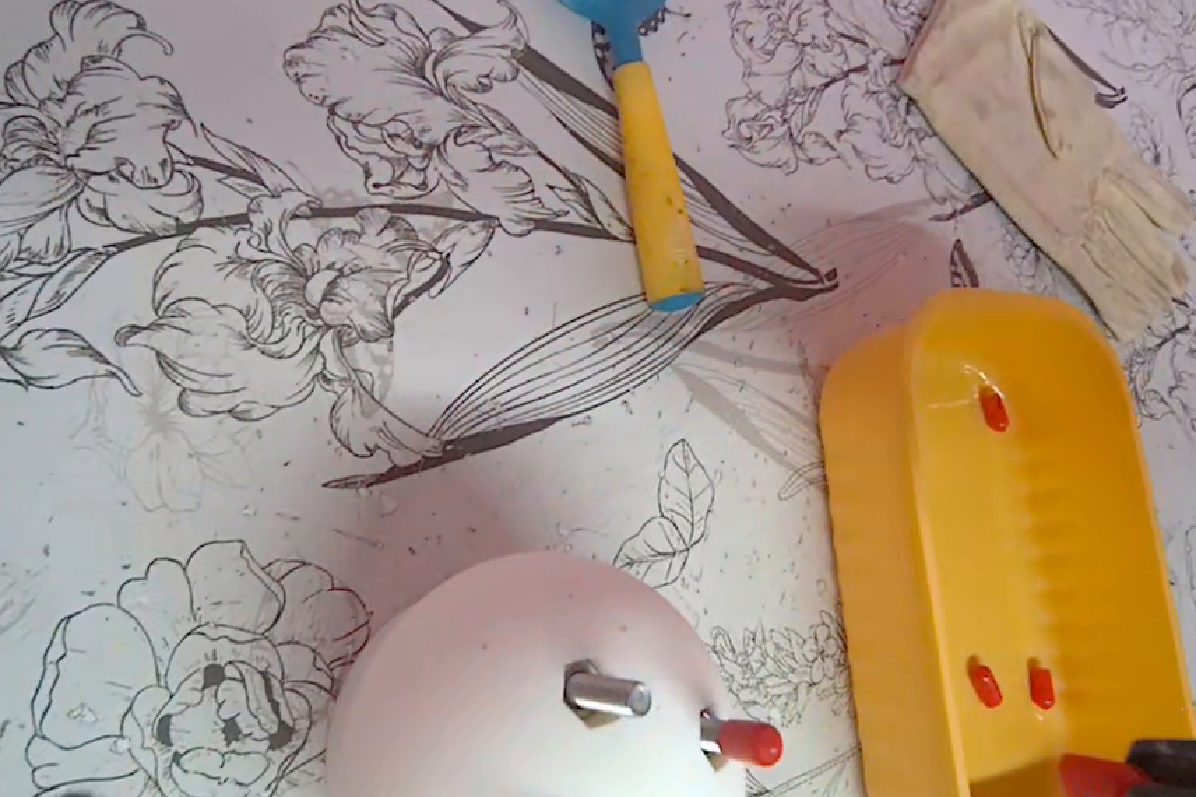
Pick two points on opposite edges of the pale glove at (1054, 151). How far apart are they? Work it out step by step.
True size ≈ 24.8 cm
Opposite edges: (932, 9), (1179, 296)
Size in the image = √((1179 − 932)² + (296 − 9)²) = 379 px
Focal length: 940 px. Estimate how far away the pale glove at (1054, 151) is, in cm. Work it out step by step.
Depth = focal length × true size / size in the image = 940 × 24.8 / 379 = 61.5 cm
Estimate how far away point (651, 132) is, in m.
0.41
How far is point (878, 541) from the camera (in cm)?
40.2
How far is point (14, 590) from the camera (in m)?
0.28
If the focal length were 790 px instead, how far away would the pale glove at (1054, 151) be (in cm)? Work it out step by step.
Depth = focal length × true size / size in the image = 790 × 24.8 / 379 = 51.7 cm
